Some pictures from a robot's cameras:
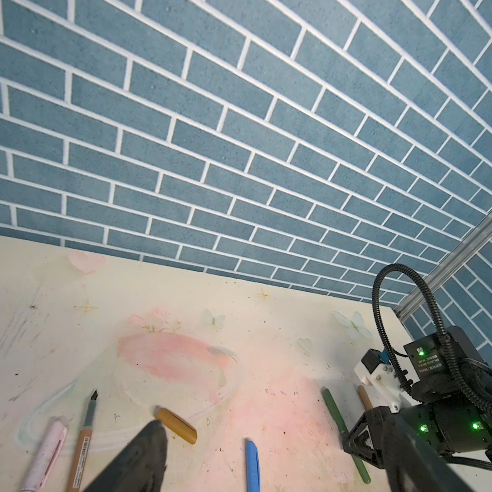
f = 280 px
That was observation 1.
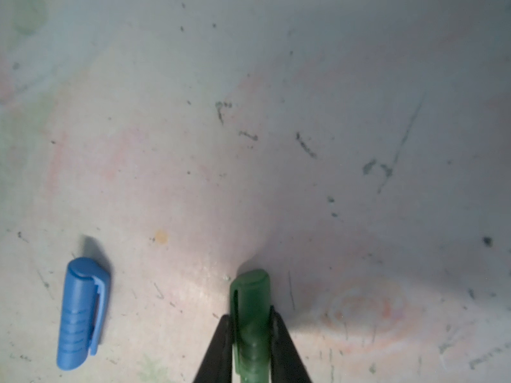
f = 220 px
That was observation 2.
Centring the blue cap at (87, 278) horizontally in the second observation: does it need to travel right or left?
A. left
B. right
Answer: B
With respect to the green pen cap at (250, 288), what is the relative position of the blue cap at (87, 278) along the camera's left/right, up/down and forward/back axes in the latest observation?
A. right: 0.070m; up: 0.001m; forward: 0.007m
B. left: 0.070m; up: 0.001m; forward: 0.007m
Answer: B
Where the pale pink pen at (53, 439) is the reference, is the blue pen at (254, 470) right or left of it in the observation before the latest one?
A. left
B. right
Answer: B
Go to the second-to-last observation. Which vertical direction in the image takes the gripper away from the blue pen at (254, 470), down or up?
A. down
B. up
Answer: B
